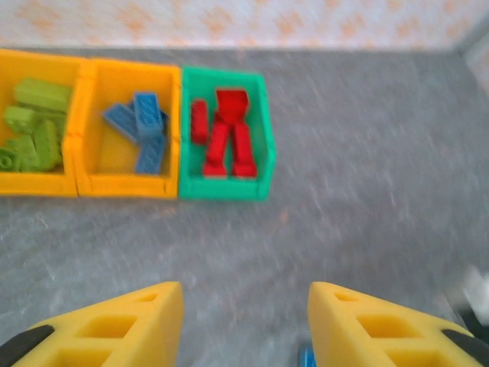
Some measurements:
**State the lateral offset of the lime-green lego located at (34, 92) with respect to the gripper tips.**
280 mm to the left

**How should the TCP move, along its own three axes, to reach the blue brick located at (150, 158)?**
130 mm to the left, 76 mm down and 315 mm forward

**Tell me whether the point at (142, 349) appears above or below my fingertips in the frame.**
below

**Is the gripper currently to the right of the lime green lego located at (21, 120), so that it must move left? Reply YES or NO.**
YES

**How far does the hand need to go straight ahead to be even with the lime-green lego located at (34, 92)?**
335 mm

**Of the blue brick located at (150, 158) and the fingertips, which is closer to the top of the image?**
the blue brick located at (150, 158)

